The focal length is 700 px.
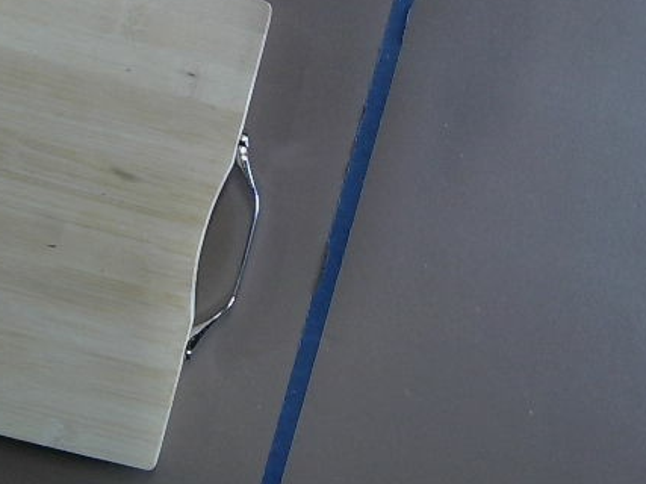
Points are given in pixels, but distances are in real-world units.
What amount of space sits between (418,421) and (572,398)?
0.271 feet

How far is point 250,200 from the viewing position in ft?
1.156

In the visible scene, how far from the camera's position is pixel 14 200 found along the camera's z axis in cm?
32.8

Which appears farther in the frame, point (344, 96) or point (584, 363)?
point (584, 363)

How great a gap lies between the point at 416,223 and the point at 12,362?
0.214 metres

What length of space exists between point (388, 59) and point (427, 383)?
0.169m

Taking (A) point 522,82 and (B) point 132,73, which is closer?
(B) point 132,73

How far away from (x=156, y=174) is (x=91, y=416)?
0.410 feet

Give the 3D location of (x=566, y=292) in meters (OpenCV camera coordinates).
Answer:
(0.127, 0.026, 0.377)

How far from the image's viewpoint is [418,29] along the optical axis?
35.4 cm

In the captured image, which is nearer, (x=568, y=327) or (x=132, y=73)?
(x=132, y=73)

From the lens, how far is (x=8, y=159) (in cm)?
32.5

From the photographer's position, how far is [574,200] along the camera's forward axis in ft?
1.222

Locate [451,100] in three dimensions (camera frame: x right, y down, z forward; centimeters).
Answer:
(6.6, -7.3, 36.0)

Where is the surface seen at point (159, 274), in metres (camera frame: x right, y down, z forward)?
(-0.081, 0.016, 0.341)

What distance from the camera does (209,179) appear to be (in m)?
0.339

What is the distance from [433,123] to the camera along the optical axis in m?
0.360

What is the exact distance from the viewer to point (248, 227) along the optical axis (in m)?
0.354

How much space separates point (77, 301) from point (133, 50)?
0.126 metres

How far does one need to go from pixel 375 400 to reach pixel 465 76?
17.4 centimetres

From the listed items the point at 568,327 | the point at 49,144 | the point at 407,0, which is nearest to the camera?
the point at 49,144

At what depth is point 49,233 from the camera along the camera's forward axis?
33.2cm

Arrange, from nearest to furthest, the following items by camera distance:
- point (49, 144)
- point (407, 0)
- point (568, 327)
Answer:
point (49, 144) → point (407, 0) → point (568, 327)
